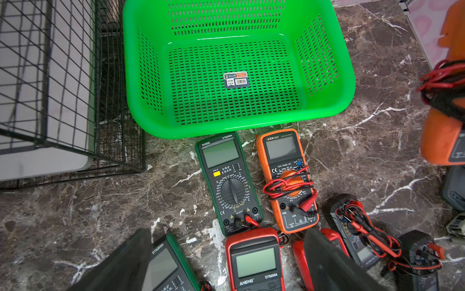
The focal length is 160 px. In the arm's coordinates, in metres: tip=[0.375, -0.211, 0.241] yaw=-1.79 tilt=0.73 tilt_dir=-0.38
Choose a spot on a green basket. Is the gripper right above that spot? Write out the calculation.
Green basket: at (238, 125)
Going straight down, the gripper lands at: (210, 203)
Offset right in the picture: about 0.036 m
Offset up in the picture: about 0.111 m
Picture right, in the arm's axes = (cos(yaw), sin(yaw)) = (cos(-1.79), sin(-1.79)) = (-0.217, -0.976)
Picture up, in the arm's axes = (-sin(yaw), cos(yaw)) = (0.976, -0.217)
Move = offset right * picture right + offset up * picture up = 0.036 * (-0.217, -0.976) + 0.111 * (0.976, -0.217) = (0.101, -0.059) m
Goal = tip + move = (0.375, -0.211) + (0.101, -0.059) = (0.476, -0.270) m
Length of the move = sqrt(0.101^2 + (-0.059)^2) = 0.117 m
Lined up (within 0.02 m)? 0.117 >= 0.02, so no
